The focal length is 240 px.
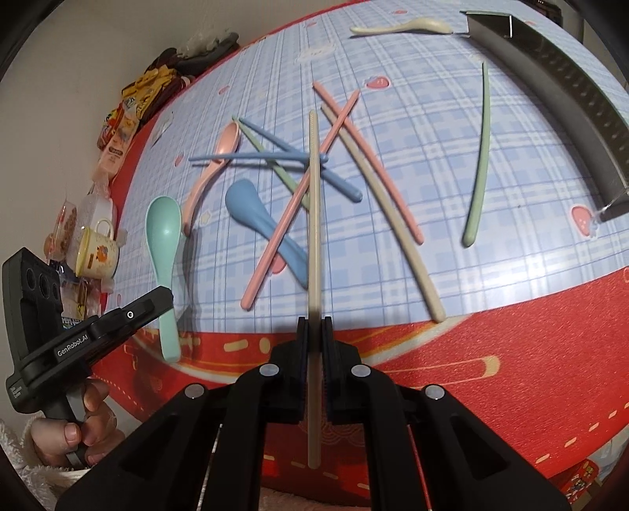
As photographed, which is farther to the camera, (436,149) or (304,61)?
(304,61)

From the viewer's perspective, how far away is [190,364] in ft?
0.698

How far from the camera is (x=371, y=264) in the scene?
15.9 cm

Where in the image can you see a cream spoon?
[400, 28]

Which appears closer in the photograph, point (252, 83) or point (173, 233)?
point (173, 233)

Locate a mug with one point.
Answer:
(96, 253)

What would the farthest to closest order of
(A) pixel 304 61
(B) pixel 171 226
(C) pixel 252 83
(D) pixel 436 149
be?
(C) pixel 252 83 → (A) pixel 304 61 → (B) pixel 171 226 → (D) pixel 436 149

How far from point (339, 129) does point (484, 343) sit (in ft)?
0.672

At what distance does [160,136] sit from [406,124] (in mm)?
544

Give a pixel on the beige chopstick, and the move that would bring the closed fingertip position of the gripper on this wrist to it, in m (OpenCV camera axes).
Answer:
[313,219], offset (-0.001, -0.062, 0.018)

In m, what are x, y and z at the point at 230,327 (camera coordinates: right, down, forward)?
(-0.072, 0.058, 0.199)

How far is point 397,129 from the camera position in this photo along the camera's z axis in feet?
0.568

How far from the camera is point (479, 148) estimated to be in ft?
0.455

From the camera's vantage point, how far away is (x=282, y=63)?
0.937 feet

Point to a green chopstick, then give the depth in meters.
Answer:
(483, 165), 0.134 meters

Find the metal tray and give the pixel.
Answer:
[558, 90]

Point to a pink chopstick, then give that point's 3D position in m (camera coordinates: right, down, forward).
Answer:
(298, 193), at (-0.011, -0.054, 0.185)

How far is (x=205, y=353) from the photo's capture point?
20.6cm

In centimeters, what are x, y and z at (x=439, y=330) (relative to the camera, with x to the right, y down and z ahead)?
(7.7, 4.2, 12.9)

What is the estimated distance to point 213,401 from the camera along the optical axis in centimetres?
6.7

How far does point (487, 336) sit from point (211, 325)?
0.225 meters

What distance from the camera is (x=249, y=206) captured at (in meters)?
0.202

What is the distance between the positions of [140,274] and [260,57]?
0.445 metres
